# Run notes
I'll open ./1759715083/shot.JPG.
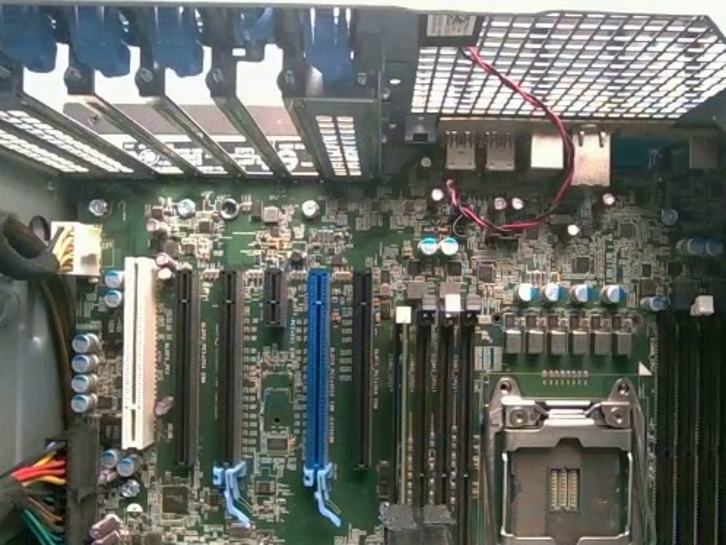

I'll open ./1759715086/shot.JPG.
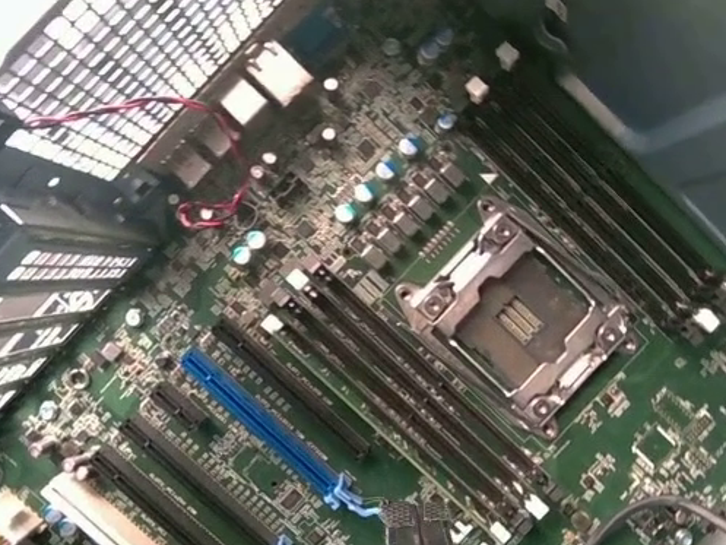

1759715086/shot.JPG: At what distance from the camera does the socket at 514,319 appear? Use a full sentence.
The distance from the camera to the socket at 514,319 is 26.9 centimeters.
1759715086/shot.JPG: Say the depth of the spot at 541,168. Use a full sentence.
In camera coordinates, the spot at 541,168 has a depth of 26.8 centimeters.
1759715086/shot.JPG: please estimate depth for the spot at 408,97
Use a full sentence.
The distance from the camera to the spot at 408,97 comes out to 27.1 centimeters.
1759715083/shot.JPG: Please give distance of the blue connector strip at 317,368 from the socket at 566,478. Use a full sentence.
A string stretched from the blue connector strip at 317,368 to the socket at 566,478 would measure 12.9 centimeters.
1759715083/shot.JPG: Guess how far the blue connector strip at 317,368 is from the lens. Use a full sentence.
The blue connector strip at 317,368 is at a depth of 26.5 centimeters.
